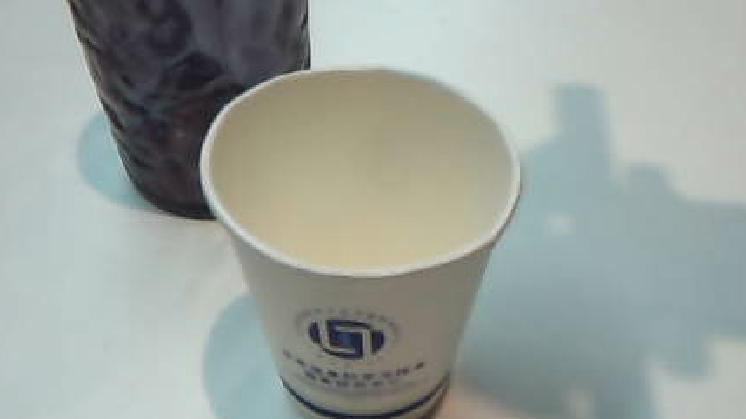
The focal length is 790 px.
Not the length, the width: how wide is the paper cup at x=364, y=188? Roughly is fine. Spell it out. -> seven centimetres
